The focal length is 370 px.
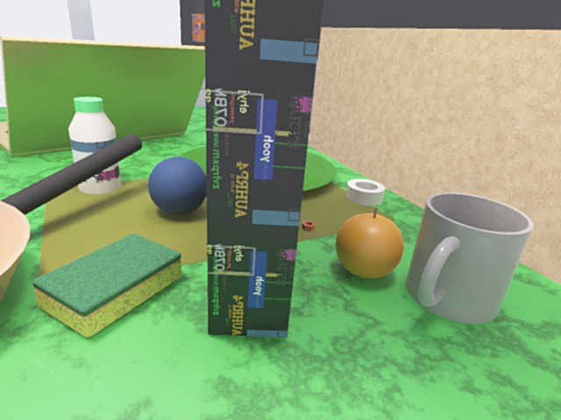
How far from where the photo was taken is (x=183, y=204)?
0.399 m

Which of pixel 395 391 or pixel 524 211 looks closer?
pixel 395 391

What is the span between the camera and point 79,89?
1.785ft

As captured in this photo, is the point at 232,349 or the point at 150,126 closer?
the point at 232,349

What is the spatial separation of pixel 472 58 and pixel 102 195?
685 millimetres

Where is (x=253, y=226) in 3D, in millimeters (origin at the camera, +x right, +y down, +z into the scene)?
(-16, 10, 225)

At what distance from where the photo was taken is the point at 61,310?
253 mm

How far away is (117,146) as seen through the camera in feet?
1.399

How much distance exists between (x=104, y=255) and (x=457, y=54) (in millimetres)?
734

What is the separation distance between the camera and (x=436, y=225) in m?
0.284

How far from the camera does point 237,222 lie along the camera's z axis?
0.733ft

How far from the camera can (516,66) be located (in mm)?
625

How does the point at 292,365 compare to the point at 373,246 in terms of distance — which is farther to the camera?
the point at 373,246

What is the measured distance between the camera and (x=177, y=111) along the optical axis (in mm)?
706

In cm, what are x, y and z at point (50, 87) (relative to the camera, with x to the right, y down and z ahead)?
(-32.0, -17.1, 51.4)

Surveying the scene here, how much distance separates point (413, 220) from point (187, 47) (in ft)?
1.469

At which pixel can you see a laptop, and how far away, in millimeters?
[103,70], 544 millimeters

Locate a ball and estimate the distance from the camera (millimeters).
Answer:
(177,185), 389 millimeters

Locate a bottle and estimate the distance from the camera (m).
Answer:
[92,138], 0.437 m

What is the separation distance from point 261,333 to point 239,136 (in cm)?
14.1
